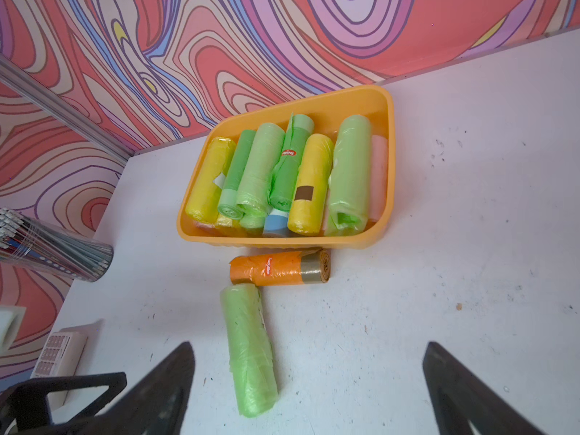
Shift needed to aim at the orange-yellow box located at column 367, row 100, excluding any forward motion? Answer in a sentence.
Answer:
The offset is 93 mm to the right and 69 mm up.
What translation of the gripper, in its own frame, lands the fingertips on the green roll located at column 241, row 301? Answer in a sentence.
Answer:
The fingertips will meet the green roll located at column 241, row 301 after a gripper-frame move of 94 mm to the left, 158 mm down and 189 mm forward.
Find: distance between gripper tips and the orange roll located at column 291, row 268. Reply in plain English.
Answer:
About 244 mm from the orange roll located at column 291, row 268.
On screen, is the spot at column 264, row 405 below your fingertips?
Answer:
Yes.
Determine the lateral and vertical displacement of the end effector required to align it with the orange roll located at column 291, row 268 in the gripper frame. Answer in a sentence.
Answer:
Aligning the claw with the orange roll located at column 291, row 268 in the end effector's frame takes 24 mm to the left and 122 mm down.
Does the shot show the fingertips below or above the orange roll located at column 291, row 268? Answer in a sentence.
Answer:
The fingertips appear below the orange roll located at column 291, row 268 in the shot.
